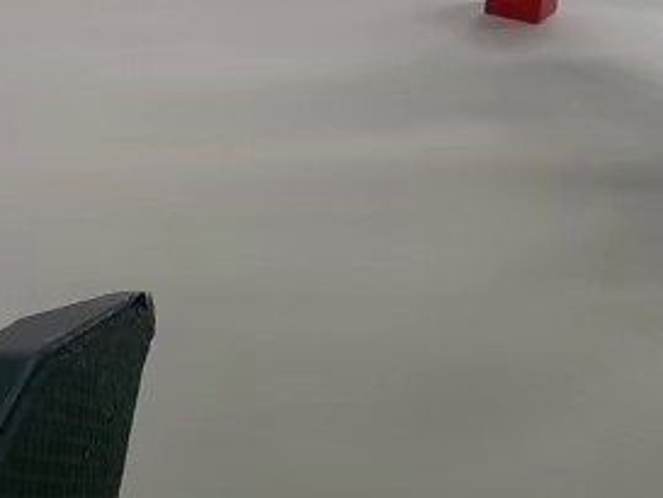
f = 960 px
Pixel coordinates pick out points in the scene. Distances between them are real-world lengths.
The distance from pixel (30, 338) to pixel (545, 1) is 47 cm.
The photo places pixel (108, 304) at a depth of 9 cm.
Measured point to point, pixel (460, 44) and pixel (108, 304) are 41 cm apart.
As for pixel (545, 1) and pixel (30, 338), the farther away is pixel (545, 1).
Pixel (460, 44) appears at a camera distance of 48 cm.
